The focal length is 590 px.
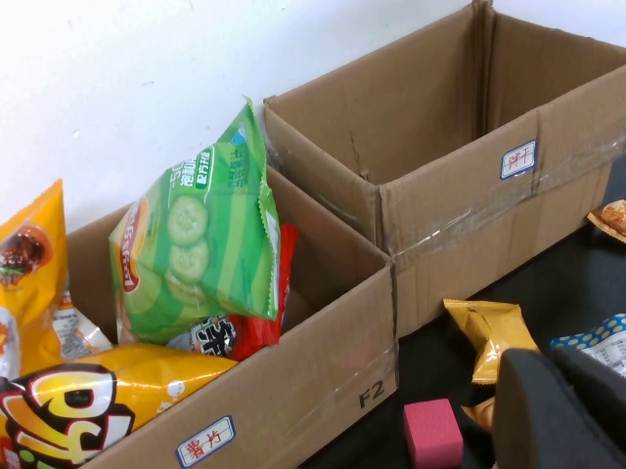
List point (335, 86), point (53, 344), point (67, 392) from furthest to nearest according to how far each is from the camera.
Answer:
point (335, 86), point (53, 344), point (67, 392)

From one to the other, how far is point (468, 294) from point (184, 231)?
1.069 ft

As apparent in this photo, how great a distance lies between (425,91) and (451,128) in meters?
0.074

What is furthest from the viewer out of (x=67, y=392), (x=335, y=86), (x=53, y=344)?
(x=335, y=86)

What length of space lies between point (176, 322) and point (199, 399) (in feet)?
0.186

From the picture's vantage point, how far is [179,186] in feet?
1.151

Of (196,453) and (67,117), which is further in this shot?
(67,117)

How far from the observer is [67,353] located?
16.27 inches

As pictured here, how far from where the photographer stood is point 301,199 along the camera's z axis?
0.488m

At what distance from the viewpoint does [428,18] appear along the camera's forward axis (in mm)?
616

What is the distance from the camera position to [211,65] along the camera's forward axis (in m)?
0.506

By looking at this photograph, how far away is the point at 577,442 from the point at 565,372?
2.2cm

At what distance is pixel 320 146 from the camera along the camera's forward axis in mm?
591

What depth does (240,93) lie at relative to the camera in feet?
1.753

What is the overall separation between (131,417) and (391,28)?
17.47 inches

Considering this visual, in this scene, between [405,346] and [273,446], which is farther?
[405,346]

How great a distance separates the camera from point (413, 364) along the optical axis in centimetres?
52.9

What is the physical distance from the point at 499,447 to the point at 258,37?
468 mm

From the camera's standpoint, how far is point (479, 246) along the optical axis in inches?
20.75

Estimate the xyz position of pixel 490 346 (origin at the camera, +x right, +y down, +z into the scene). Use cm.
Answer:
(15.1, 8.7, 49.6)

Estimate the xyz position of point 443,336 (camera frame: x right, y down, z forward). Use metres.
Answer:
(0.124, 0.087, 0.547)

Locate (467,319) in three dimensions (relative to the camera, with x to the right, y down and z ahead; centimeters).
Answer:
(14.0, 6.9, 52.6)
